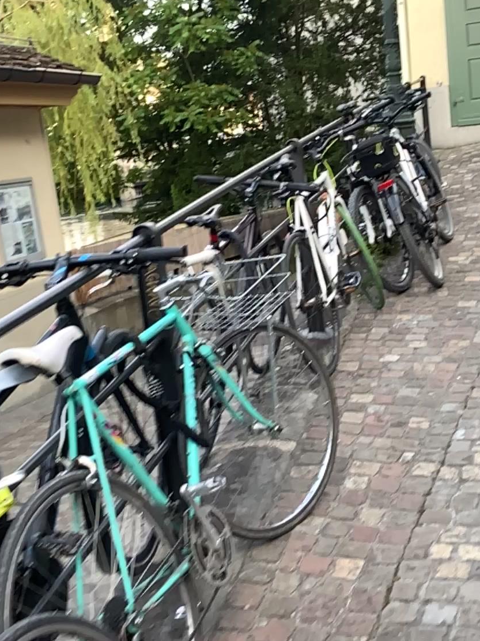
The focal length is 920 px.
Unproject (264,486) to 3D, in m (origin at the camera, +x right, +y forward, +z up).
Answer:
(0.08, 3.18, -0.57)

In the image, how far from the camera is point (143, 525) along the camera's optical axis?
86.7 inches

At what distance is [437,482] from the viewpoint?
311 centimetres

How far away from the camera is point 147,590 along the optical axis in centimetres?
213

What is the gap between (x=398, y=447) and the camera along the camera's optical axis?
11.2 ft

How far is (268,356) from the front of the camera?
9.94 feet

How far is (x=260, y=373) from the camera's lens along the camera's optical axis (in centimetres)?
312

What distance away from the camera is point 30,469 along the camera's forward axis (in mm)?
1981

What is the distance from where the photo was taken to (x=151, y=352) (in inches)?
102

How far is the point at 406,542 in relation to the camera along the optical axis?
9.09 feet

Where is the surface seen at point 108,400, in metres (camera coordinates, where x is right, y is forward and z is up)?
(-0.33, 2.34, -0.20)
